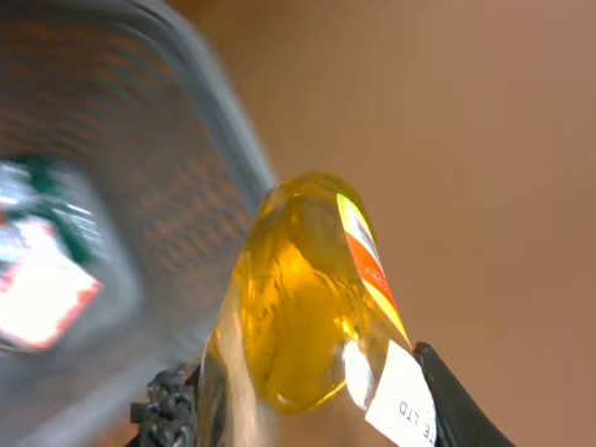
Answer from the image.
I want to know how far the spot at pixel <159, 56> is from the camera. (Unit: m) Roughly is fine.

0.40 meters

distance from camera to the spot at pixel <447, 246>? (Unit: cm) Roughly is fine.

54 centimeters

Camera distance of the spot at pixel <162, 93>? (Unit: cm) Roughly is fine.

42 centimeters

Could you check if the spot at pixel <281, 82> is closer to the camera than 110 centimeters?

yes

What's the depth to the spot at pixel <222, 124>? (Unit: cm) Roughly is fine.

40 centimeters

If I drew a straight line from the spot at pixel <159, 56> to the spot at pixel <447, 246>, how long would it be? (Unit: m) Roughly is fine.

0.41 meters

